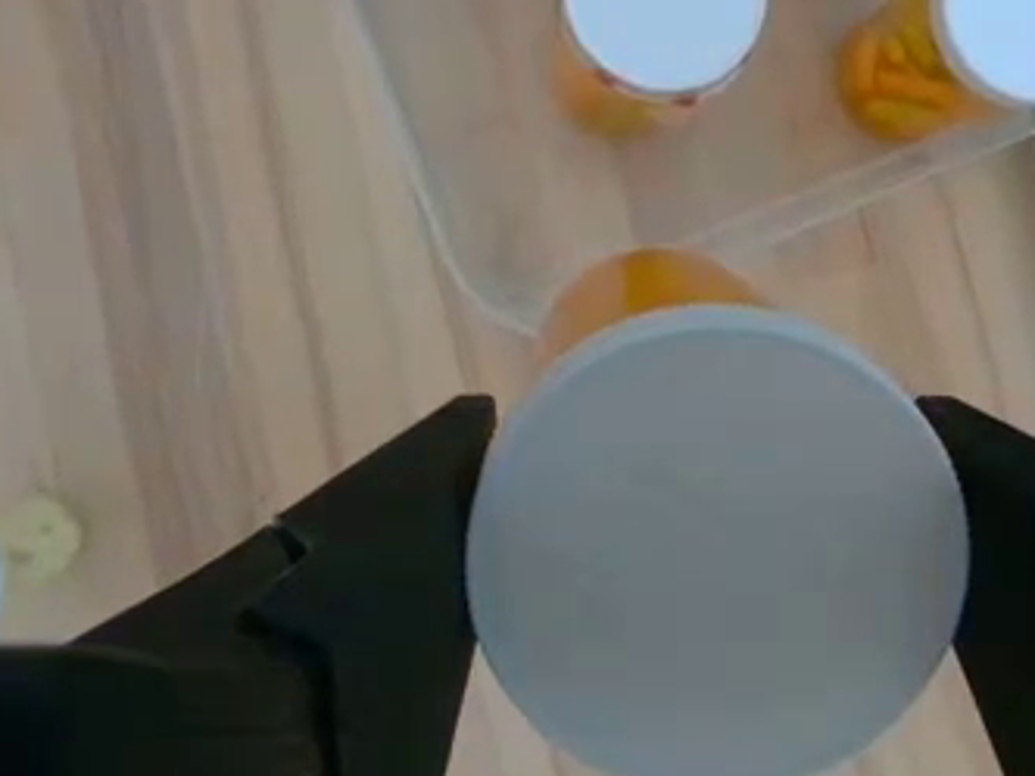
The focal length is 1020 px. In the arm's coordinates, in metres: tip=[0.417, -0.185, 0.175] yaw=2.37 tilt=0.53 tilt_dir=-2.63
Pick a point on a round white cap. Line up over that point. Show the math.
Round white cap: pixel (721, 522)
Going straight down, the gripper lands at: (725, 432)
Gap right in the image ≈ -0.006 m
Gap up in the image ≈ -0.006 m
Image right, in the arm's axes = (cos(yaw), sin(yaw)) = (cos(2.37), sin(2.37)) = (-0.717, 0.697)
Image up, in the arm's axes = (-sin(yaw), cos(yaw)) = (-0.697, -0.717)
Move = gap right * image right + gap up * image up = -0.006 * (-0.717, 0.697) + (-0.006) * (-0.697, -0.717) = (0.008, 0.000) m
Goal = tip + move = (0.417, -0.185) + (0.008, 0.000) = (0.425, -0.185) m
Length of the move = sqrt(0.008^2 + 0.000^2) = 0.008 m
Already lined up (within 0.02 m)? 0.008 < 0.02, so yes
